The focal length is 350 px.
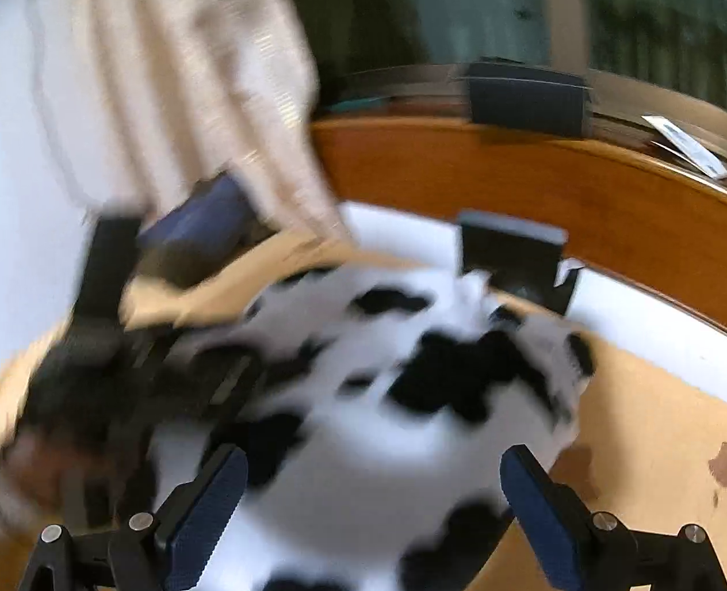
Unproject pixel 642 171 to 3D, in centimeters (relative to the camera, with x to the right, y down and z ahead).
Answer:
(23.1, -11.7, 21.5)

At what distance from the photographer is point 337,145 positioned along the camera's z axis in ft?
1.39

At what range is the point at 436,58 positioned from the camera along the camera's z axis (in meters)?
0.37

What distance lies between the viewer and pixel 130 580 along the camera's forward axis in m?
0.04

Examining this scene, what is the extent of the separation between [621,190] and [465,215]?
0.15 meters

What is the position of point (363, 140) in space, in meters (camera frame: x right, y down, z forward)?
(-0.001, -0.186, 0.394)

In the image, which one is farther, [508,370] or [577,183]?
[577,183]

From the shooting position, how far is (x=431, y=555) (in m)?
0.11

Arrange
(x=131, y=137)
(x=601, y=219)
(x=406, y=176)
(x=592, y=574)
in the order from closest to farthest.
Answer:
1. (x=592, y=574)
2. (x=601, y=219)
3. (x=406, y=176)
4. (x=131, y=137)

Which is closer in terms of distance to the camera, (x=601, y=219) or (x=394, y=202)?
(x=601, y=219)

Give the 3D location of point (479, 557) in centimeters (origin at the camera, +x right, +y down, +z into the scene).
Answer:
(4.8, 10.5, 10.9)

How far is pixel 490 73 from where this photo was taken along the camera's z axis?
25.3cm

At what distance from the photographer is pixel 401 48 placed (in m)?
0.41

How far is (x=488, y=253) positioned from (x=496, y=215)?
38mm

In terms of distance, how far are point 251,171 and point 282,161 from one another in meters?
0.04

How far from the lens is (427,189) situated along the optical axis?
1.240 ft

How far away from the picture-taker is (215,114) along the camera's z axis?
40.5 centimetres

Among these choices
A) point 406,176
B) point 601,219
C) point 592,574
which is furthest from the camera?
point 406,176

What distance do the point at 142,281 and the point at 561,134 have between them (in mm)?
513

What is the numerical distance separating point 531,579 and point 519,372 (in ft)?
0.43

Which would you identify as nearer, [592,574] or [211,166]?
[592,574]

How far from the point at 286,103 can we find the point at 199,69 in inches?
5.53

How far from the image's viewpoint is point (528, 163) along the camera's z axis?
287 mm
